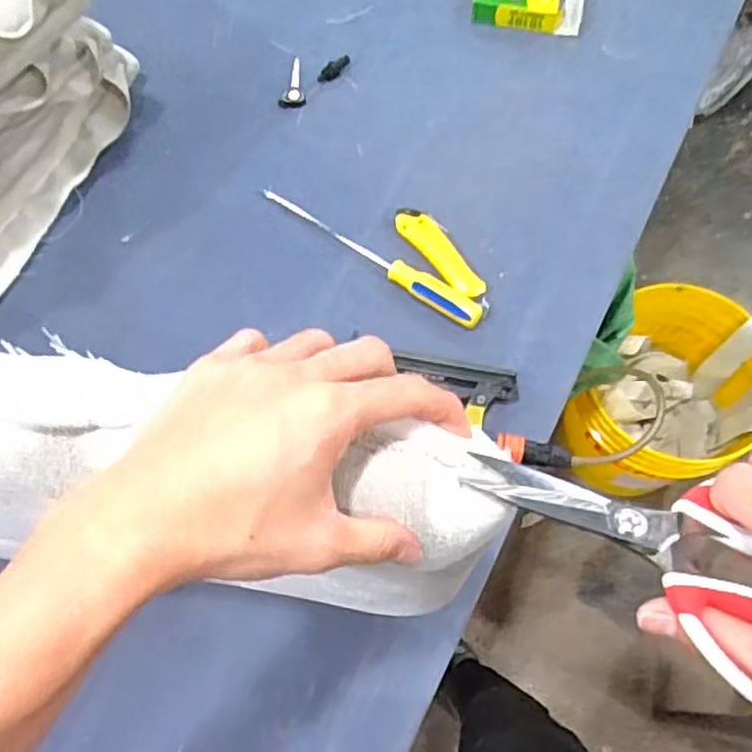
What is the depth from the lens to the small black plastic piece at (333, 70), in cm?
91.8
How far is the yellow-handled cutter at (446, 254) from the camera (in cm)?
80.4
